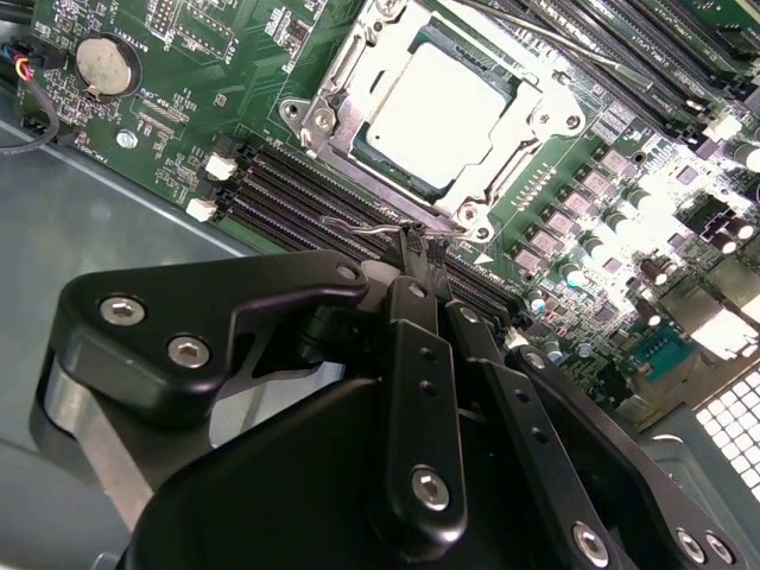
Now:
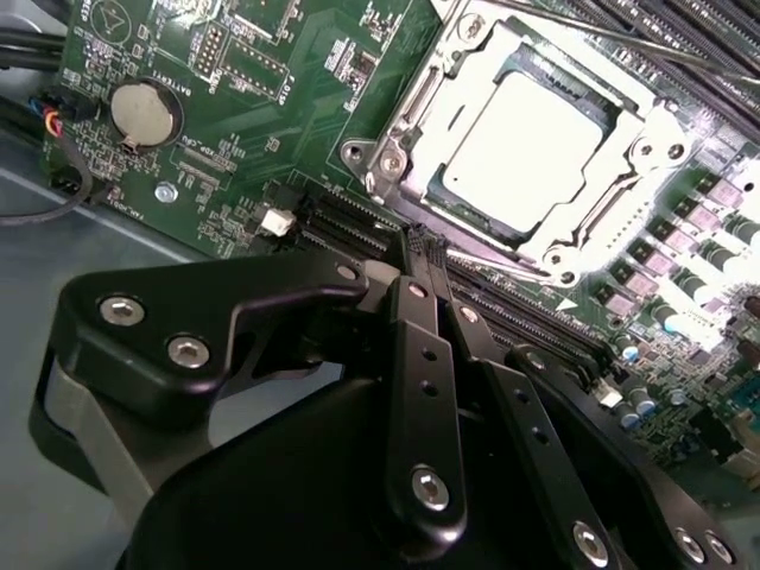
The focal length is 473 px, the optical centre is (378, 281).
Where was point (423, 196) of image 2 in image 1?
[349, 151]
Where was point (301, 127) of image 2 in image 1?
[244, 85]
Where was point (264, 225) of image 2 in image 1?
[208, 169]
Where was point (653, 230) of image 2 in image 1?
[557, 193]
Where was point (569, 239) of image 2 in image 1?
[481, 197]
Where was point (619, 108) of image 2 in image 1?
[519, 80]
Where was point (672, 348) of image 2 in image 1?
[579, 304]
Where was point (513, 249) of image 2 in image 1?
[432, 205]
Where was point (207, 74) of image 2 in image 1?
[162, 33]
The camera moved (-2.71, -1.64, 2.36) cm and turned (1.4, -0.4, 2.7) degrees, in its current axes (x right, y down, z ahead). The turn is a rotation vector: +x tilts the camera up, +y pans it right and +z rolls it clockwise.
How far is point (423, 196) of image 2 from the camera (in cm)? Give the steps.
Same point in image 1: (349, 151)
Lens distortion: small
Without the rotation = (349, 151) rotated by (-1.4, 0.4, -2.7) degrees = (347, 165)
Shift in x = 347 − 423 = -76 px
Pixels from centre = 347 − 378 = -31 px
Depth = (focal length × move right − pixels from centre × move ahead) / shift = (473 × (-2.71) − (-31) × 2.36) / (-76) = (-1281.83 − (-73.16)) / (-76) = -1208.67 / (-76) = 15.9 cm
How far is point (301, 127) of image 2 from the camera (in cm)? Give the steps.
Same point in image 1: (244, 85)
Lens distortion: small
Without the rotation = (244, 85) rotated by (-1.4, 0.4, -2.7) degrees = (240, 105)
Shift in x = 240 − 301 = -61 px
Pixels from centre = 240 − 378 = -138 px
Depth = (focal length × move right − pixels from centre × move ahead) / shift = (473 × (-2.71) − (-138) × 2.36) / (-61) = (-1281.83 − (-325.68)) / (-61) = -956.15 / (-61) = 15.7 cm
